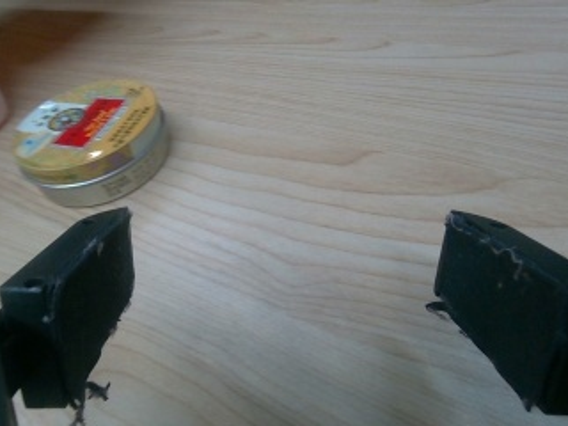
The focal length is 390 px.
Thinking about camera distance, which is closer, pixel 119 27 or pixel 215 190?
pixel 215 190

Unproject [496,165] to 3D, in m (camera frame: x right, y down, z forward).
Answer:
(0.085, -0.019, 0.164)

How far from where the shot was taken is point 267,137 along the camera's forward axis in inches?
7.43

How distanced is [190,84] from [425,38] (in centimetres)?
14.2

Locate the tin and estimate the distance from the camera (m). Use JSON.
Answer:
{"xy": [91, 141], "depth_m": 0.160}

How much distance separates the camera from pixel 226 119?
0.20 meters

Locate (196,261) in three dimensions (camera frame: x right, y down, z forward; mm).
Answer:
(-34, 19, 144)

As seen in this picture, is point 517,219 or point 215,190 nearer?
point 517,219

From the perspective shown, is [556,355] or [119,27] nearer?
[556,355]

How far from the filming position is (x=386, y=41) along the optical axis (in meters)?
0.24

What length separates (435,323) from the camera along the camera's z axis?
0.405 feet

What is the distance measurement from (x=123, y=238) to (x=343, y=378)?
0.07m

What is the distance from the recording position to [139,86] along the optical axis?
18.5 centimetres

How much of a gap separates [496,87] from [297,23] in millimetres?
135

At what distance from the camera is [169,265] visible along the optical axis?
0.472 ft

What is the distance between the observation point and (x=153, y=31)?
0.932ft

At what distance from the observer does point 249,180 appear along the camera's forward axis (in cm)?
17.0
